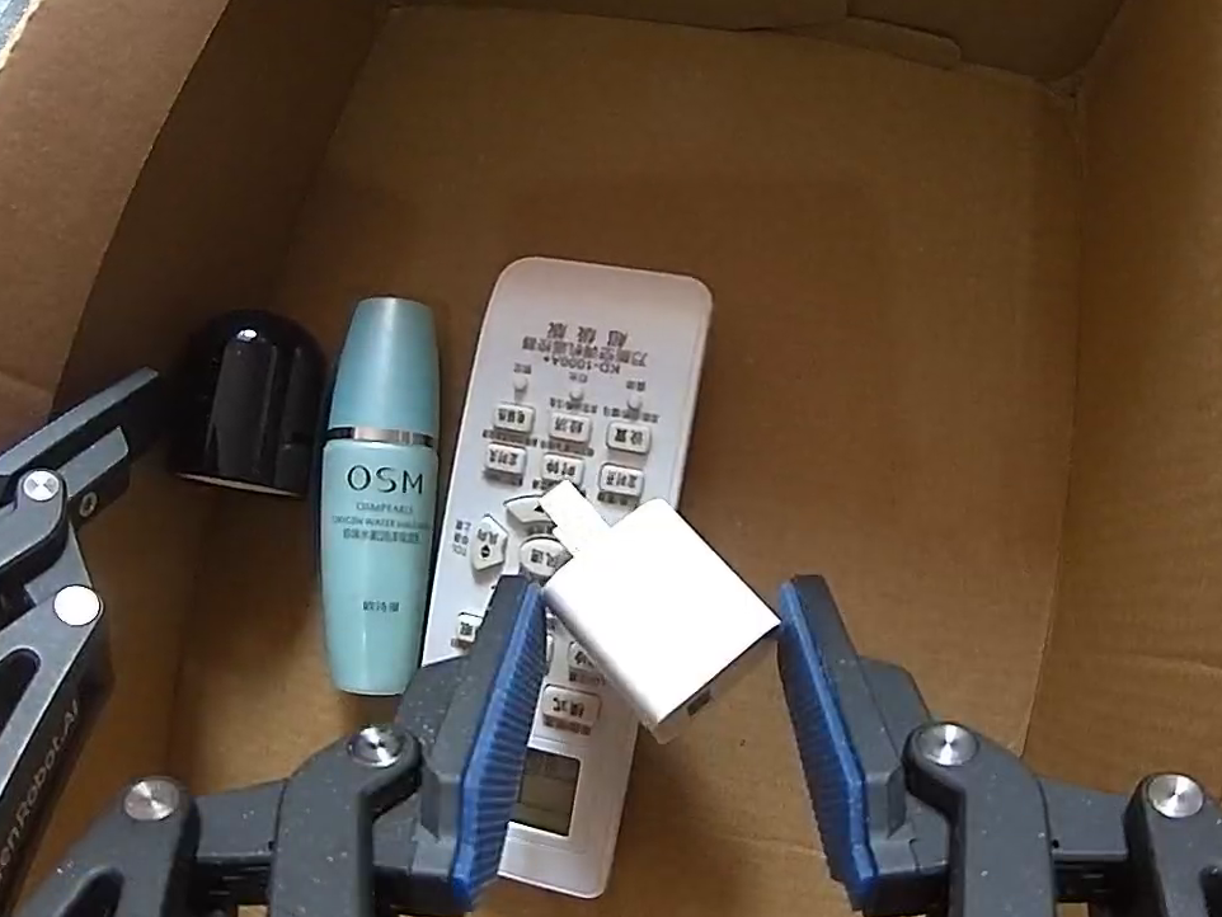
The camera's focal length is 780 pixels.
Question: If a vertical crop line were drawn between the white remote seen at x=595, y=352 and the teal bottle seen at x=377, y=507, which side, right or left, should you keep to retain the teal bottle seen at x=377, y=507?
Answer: left

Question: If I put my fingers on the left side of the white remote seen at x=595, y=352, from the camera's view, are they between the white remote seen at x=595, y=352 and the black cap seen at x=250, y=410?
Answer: yes

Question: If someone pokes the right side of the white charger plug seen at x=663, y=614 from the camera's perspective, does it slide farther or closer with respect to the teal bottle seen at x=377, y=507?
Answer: closer

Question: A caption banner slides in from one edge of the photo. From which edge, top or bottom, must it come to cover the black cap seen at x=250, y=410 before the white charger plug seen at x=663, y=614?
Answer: top

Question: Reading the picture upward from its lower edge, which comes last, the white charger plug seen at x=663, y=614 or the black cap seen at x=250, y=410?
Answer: the black cap

